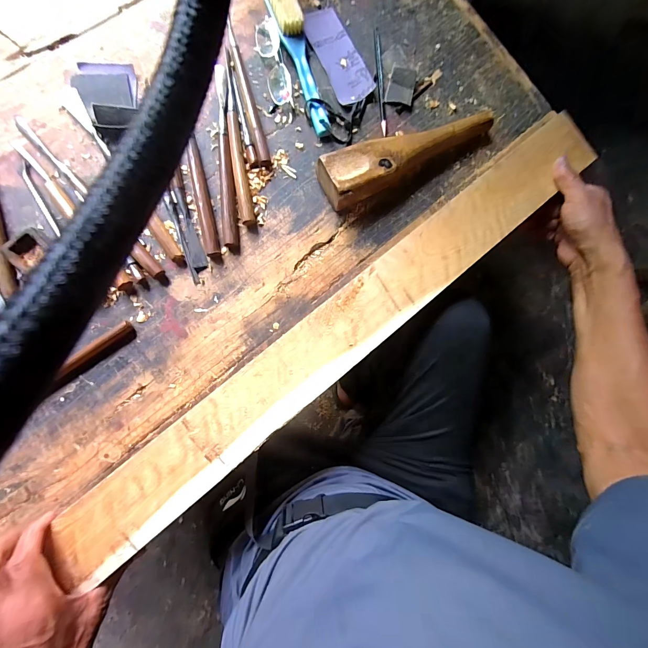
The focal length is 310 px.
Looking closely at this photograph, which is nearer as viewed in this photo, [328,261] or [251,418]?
[251,418]

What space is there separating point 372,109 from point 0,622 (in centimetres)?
70.5

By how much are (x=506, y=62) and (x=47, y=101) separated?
26.76 inches

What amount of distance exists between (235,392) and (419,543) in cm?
23.9

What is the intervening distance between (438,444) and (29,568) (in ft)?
1.53

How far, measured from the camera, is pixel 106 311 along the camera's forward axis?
1.289ft

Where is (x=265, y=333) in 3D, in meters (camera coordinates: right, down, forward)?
(-0.079, 0.012, 0.413)

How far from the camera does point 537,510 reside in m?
0.94

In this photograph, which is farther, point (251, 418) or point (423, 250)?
point (423, 250)

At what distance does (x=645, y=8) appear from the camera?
3.639 ft

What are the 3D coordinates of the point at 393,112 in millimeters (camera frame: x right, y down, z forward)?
(106, -321, 466)

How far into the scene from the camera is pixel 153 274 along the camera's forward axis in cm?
39.0

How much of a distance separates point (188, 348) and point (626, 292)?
1.749 ft

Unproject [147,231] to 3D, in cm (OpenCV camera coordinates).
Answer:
(-23.4, -12.2, 40.6)

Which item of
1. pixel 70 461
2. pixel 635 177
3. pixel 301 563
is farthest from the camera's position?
pixel 635 177

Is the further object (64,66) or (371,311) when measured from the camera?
(64,66)

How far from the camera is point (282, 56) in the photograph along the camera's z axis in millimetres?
440

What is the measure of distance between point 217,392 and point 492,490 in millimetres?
959

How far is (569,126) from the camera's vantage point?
0.41 m

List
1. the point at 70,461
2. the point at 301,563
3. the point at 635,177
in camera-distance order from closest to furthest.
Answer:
the point at 301,563, the point at 70,461, the point at 635,177

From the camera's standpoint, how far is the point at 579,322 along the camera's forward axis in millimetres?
393

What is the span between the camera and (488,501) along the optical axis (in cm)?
92.3

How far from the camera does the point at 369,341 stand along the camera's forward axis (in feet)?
1.21
